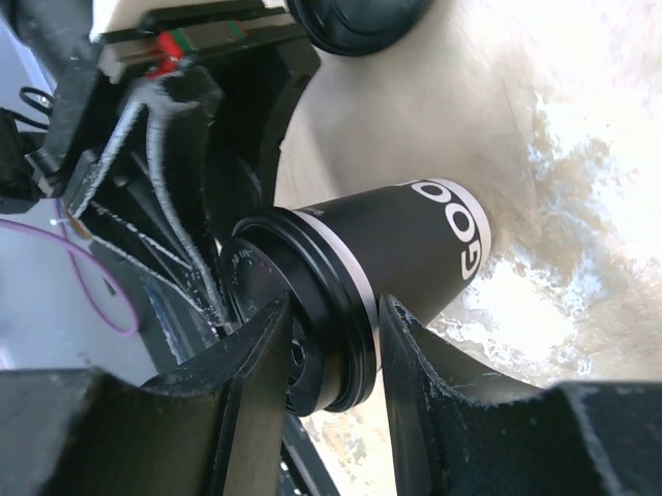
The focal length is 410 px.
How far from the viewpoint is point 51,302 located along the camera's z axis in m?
0.549

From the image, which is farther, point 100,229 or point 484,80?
point 484,80

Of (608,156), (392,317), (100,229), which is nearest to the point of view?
(392,317)

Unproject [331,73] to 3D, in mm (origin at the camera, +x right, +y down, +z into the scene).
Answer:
(-5, -119, 266)

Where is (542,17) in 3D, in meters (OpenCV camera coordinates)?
(0.100, -0.117, 0.198)

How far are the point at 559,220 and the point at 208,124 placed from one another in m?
0.177

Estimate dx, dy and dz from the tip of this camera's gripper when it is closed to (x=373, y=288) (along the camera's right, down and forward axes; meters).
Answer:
(0.014, -0.006, -0.004)

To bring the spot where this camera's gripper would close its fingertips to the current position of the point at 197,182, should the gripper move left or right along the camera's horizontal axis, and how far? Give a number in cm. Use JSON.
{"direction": "left", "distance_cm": 5.0}

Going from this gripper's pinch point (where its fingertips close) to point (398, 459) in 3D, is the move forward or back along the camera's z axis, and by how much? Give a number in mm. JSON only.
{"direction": "back", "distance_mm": 51}

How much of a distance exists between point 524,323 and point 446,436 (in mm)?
193

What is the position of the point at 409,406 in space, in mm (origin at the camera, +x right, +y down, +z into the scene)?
(14, 31, 81)

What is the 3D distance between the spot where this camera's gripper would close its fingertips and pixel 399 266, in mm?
29

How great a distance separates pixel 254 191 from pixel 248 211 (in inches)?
0.46

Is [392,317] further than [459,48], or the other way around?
[459,48]

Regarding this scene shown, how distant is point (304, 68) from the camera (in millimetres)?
150

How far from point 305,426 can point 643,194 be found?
0.282m

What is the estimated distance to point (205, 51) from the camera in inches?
4.65

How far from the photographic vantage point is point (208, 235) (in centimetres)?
16.4

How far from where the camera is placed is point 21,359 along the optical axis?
2.130ft

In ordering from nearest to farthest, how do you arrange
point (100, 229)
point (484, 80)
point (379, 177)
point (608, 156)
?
point (100, 229) → point (608, 156) → point (484, 80) → point (379, 177)

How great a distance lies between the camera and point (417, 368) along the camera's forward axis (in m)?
0.080

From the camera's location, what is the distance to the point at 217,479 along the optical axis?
0.209 ft

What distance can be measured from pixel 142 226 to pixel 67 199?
32 millimetres

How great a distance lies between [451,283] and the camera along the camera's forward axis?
7.20 inches

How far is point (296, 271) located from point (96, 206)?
0.093 m

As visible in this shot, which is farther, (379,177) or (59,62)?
(379,177)

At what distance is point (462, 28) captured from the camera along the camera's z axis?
218mm
